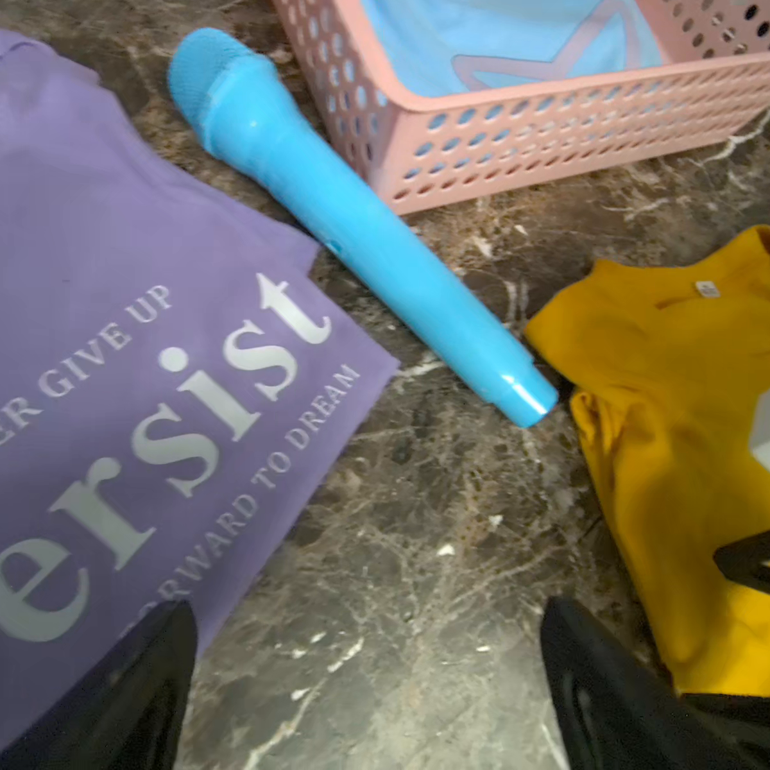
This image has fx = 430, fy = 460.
Measure the sideways offset of the blue microphone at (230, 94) from the jaws. Round it.
Left by 6 centimeters
pointing at the pink basket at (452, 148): required horizontal and vertical move
Round it.
Right by 4 centimeters, up by 9 centimeters
Please tell me the depth of the blue microphone as seen from the camera. Round it.
19 centimeters
Determine the axial distance between the fingertips and the yellow shirt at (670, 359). Round it.
15 centimeters
So how far away from us is the pink basket in this picture? Round it.
20 centimeters
From the wrist camera view, is the yellow shirt on the gripper's left side? (Y/N)
N
